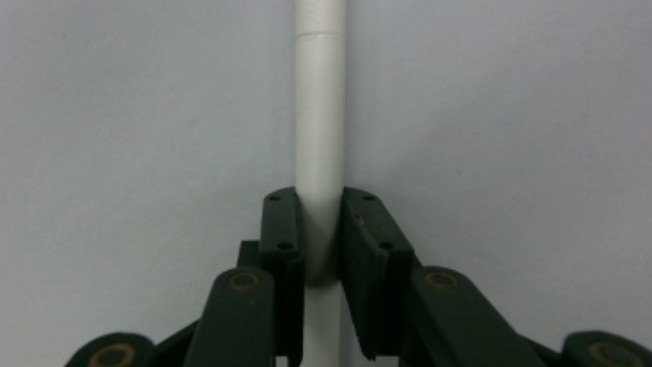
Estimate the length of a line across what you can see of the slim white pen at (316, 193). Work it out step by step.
Real size ≈ 1.0 cm
Opposite edges: (296, 193), (341, 193)
Apparent size = 341 − 296 = 45 px
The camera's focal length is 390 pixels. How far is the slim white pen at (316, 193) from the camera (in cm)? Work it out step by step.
Distance = focal length × real size / apparent size = 390 × 1.0 / 45 = 8.7 cm
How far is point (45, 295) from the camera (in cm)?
12.7
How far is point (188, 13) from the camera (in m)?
0.109
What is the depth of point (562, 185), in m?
0.107
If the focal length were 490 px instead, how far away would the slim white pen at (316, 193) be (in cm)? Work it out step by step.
Distance = focal length × real size / apparent size = 490 × 1.0 / 45 = 10.9 cm
